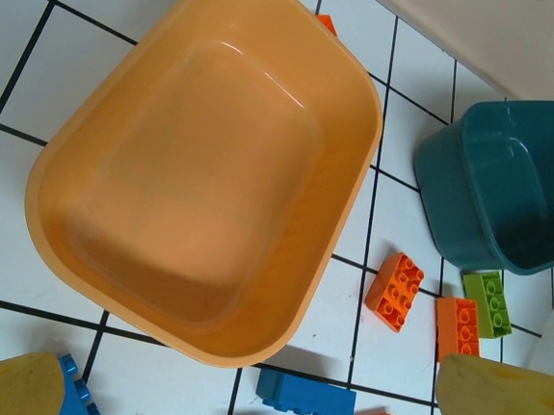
**Question:** Seen from the wrist camera, if the orange three-stud brick @ 392,293 were carried over to a box held by the gripper, which way would the orange three-stud brick @ 392,293 move, right or left?
**Answer:** left

**Question:** Should a stitched panorama frame go on the left or right edge to reveal more space on the side of the gripper opposite the orange three-stud brick @ 392,293?
**Answer:** left

